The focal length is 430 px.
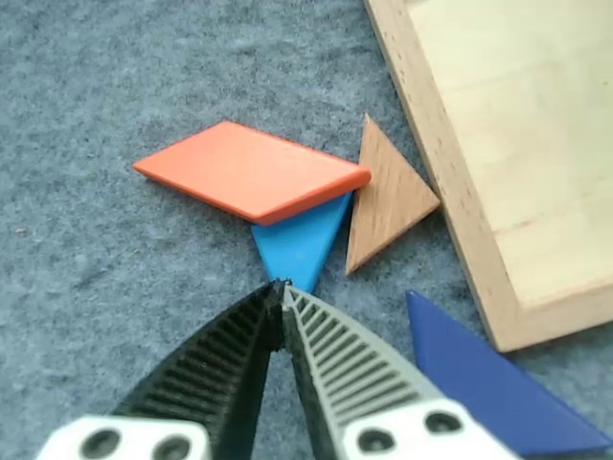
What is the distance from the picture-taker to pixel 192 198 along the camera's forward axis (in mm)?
140

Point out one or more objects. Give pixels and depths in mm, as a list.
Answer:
- dark blue triangle [479, 393]: 112 mm
- wood-coloured triangle [388, 196]: 120 mm
- light blue triangle [302, 244]: 124 mm

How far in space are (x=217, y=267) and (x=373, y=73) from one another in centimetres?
7.7

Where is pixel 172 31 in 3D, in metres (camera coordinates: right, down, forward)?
(-0.044, -0.066, 0.144)

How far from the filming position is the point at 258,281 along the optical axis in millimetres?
134

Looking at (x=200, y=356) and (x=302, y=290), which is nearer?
(x=200, y=356)

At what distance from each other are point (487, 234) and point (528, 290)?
1.9 centimetres

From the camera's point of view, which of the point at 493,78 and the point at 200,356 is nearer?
the point at 200,356

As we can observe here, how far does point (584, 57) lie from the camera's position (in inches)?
4.79

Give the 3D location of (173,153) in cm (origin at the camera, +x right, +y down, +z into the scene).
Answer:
(-4.0, -2.3, 13.1)

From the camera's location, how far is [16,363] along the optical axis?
0.474ft

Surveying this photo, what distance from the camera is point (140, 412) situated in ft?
0.256

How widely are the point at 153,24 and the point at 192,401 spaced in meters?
0.123

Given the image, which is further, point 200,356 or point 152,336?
point 152,336

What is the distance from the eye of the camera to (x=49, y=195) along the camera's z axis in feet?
0.482

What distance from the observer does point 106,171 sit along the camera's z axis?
0.144 m

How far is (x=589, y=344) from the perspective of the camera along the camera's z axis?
119 mm

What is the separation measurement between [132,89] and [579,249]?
144 mm
